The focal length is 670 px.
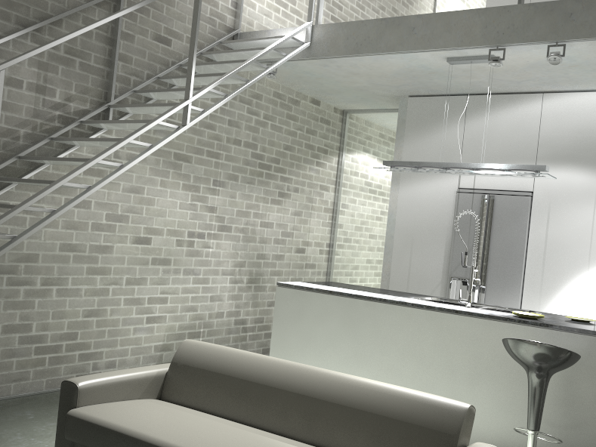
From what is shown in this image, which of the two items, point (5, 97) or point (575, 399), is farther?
point (5, 97)

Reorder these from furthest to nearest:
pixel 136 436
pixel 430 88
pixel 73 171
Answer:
pixel 430 88, pixel 73 171, pixel 136 436

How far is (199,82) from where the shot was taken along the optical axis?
5732 mm

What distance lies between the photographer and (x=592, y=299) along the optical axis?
5.98m

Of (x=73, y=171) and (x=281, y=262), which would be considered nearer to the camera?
(x=73, y=171)

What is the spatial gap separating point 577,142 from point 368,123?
2712 mm

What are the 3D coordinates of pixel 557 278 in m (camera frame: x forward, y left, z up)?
(6.17, -2.43, -0.51)

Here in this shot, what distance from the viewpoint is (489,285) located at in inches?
255

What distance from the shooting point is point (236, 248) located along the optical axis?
6.90 m

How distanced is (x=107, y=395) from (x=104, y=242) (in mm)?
2158

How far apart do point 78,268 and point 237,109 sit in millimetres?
2342

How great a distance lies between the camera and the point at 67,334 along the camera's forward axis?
530cm

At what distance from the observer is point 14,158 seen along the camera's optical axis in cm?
475

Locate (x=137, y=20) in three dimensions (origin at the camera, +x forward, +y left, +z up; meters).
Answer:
(5.64, 1.33, 1.69)

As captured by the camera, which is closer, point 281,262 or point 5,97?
point 5,97

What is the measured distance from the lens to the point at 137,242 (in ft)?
19.1

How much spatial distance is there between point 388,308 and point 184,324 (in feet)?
7.29

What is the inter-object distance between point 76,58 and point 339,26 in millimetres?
2242

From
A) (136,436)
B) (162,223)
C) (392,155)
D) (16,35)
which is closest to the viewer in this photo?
(136,436)

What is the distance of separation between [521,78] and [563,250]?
163cm

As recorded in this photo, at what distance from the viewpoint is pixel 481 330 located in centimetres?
462

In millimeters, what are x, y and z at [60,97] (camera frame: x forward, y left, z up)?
(5095, 1777, 939)

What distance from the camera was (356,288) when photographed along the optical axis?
578 centimetres
